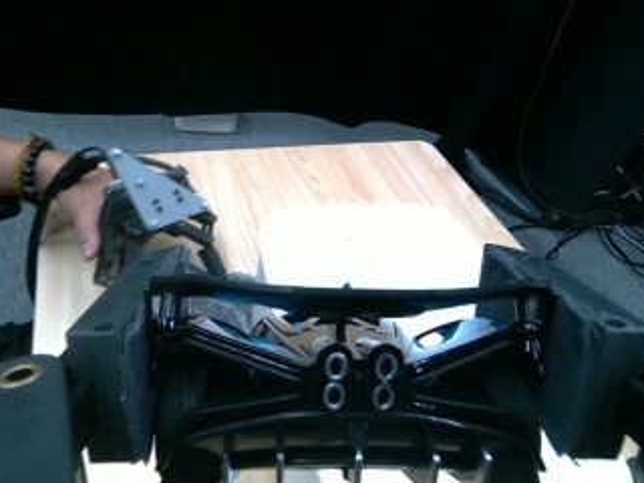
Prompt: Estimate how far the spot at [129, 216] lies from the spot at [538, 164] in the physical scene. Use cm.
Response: As the crow flies, the spot at [538, 164] to the spot at [129, 216] is 169.3 cm.

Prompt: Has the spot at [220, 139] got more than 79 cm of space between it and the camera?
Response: Yes.

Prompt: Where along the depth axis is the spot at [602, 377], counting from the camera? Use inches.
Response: Seen from the camera, the spot at [602, 377] lies at a depth of 2.8 in.

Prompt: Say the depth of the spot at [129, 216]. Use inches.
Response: In camera coordinates, the spot at [129, 216] has a depth of 15.4 in.

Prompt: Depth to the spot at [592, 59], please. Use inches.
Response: The estimated depth of the spot at [592, 59] from the camera is 57.5 in.

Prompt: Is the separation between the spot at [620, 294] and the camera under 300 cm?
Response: Yes.

